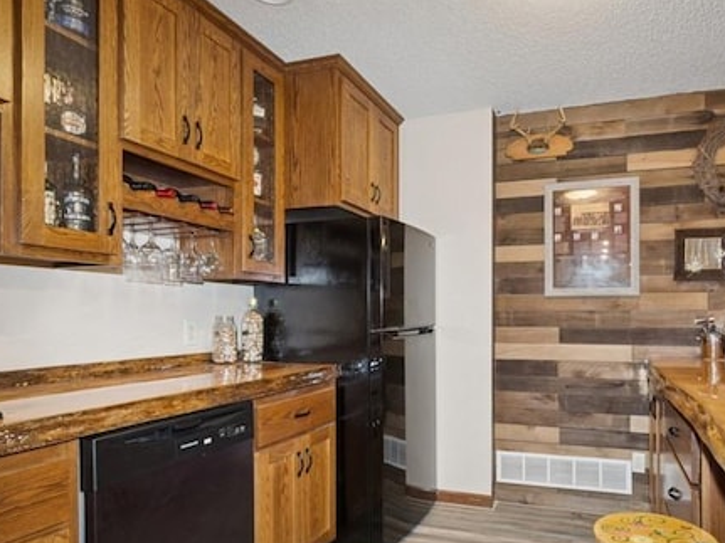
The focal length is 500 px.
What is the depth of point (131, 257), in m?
2.131
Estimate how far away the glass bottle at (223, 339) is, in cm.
253.1
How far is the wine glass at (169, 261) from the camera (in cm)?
225.4
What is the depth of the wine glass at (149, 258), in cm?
218.6
